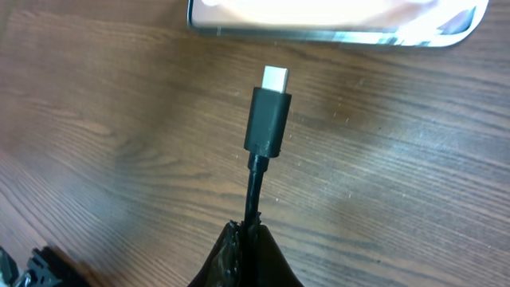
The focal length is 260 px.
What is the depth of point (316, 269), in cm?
23.4
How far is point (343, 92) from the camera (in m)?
0.249
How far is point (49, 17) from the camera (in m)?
0.506
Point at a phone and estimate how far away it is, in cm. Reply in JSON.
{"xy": [429, 23], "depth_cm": 22.5}
